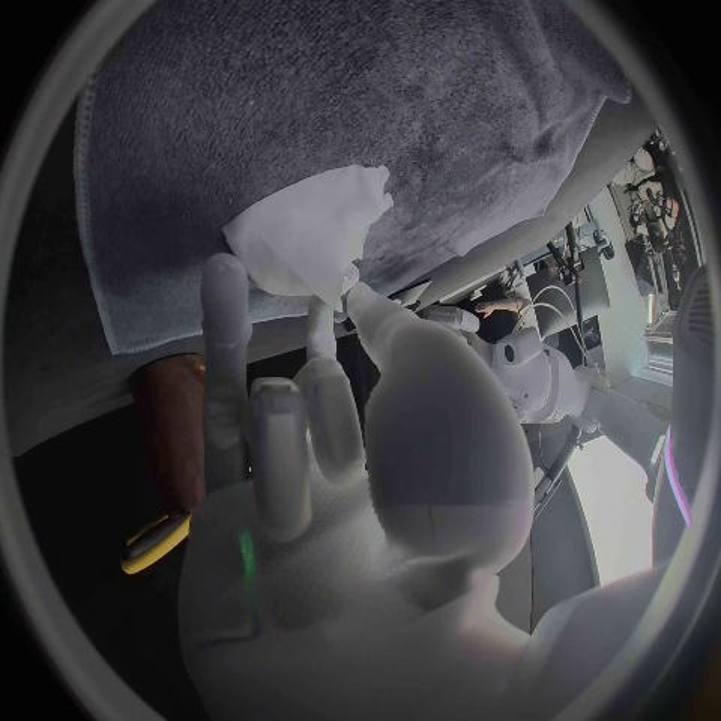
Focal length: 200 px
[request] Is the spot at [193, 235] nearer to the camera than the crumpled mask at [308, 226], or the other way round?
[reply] spot at [193, 235]
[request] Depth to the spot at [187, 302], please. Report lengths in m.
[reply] 0.094
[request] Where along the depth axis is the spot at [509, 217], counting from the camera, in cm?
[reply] 16.8
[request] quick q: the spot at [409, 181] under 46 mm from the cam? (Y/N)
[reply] N.
